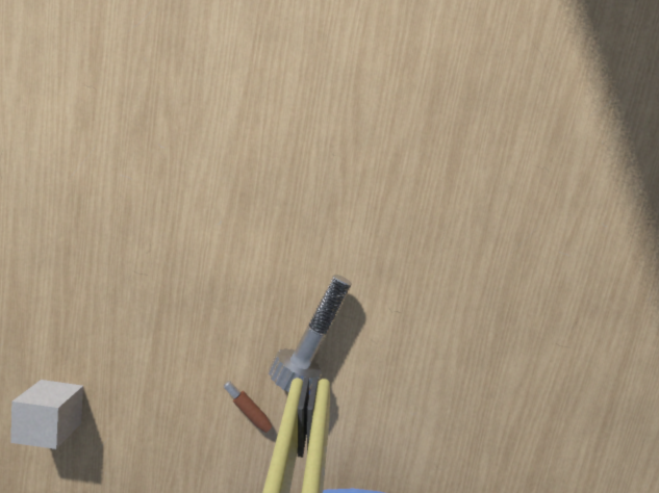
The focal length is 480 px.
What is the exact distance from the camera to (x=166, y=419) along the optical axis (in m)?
0.306

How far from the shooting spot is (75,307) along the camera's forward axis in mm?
293

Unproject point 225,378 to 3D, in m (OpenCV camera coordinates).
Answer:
(-0.064, 0.081, 0.299)

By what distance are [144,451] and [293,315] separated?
13.3cm

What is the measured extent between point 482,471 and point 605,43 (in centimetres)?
26.3

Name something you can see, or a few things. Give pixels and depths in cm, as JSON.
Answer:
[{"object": "bolt", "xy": [311, 339], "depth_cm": 27.0}, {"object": "block", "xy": [46, 414], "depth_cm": 27.9}, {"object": "plug", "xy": [248, 407], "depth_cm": 29.3}]

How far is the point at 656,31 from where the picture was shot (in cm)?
25.0

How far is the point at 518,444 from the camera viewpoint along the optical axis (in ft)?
0.985

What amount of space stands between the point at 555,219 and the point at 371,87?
0.129 meters

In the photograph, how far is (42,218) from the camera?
0.283 metres

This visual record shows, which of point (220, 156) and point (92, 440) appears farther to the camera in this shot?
point (92, 440)

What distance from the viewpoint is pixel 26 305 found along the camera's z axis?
0.965ft

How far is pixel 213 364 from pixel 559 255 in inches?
8.52

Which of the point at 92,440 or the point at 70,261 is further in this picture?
the point at 92,440

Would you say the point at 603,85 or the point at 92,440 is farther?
the point at 92,440

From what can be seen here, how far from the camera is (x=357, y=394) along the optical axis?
298mm

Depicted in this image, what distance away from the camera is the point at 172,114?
269 millimetres

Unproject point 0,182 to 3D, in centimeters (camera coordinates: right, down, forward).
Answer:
(-18.8, -3.7, 28.0)
